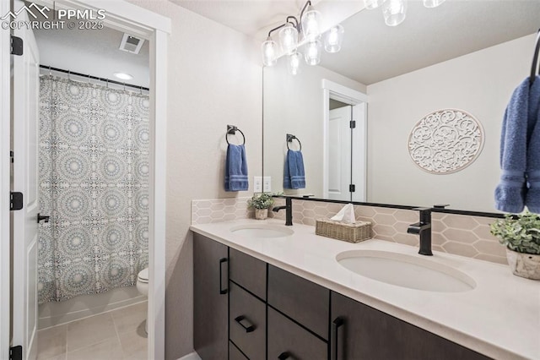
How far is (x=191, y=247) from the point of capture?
165cm

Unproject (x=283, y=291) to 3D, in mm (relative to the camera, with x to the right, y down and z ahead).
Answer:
(50, 427, 948)

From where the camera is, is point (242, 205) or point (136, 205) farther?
point (136, 205)

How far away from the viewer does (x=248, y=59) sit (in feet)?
6.25

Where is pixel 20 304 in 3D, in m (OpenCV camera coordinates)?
(-1.29, 0.64, 1.28)

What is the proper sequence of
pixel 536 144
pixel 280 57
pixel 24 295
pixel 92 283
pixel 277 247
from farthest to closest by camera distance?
1. pixel 92 283
2. pixel 280 57
3. pixel 24 295
4. pixel 277 247
5. pixel 536 144

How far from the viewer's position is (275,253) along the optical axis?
1022mm

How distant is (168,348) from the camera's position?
1535 mm

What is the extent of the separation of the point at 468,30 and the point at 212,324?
6.07ft

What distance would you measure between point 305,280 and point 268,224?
0.83 meters

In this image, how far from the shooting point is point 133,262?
96.9 inches

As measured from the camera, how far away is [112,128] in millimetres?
2338

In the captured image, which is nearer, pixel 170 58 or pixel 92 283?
pixel 170 58

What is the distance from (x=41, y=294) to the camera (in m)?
2.04

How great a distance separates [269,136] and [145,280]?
1557mm

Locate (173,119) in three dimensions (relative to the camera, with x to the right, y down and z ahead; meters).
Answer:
(-0.60, -0.38, 1.55)

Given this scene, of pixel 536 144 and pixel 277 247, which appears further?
pixel 277 247

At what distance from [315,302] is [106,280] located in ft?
7.58

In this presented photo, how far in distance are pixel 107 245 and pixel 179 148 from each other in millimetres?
1445

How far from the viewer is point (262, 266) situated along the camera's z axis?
1048mm

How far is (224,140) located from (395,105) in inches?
43.3

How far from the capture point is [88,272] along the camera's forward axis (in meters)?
2.24

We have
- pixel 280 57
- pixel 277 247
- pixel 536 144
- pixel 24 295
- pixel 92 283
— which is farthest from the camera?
pixel 92 283
